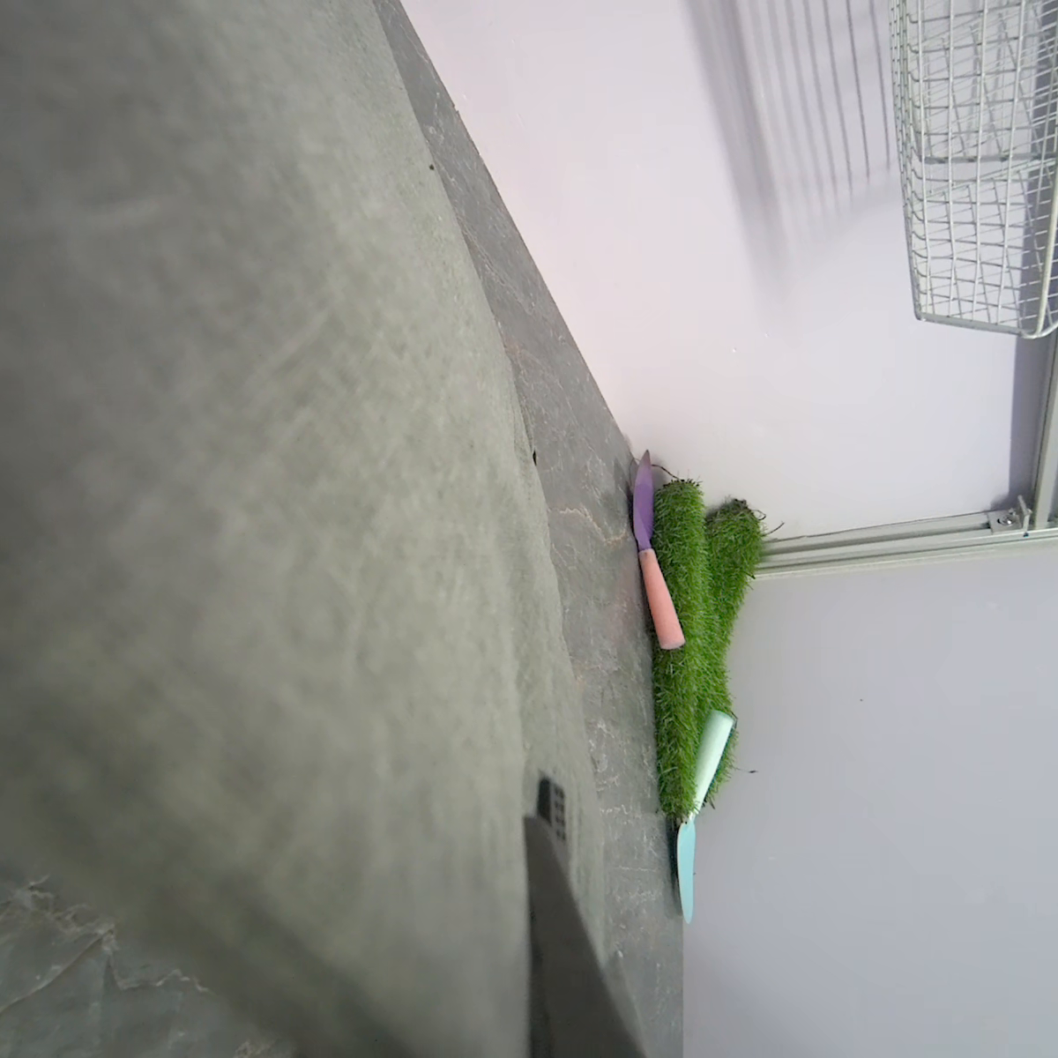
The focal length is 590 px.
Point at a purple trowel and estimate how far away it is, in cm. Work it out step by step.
Pixel: (670, 637)
Edge pixels: (637, 470), (671, 649)
Apparent size = √((671 − 637)² + (649 − 470)²) = 182 px
Actual size ≈ 18.8 cm
Depth = focal length × actual size ÷ apparent size = 590 × 18.8 ÷ 182 = 60.9 cm
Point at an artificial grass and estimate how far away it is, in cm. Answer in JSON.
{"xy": [700, 578], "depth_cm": 67.9}
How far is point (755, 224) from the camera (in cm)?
49.6
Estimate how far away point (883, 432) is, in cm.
63.9
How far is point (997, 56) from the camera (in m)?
0.36
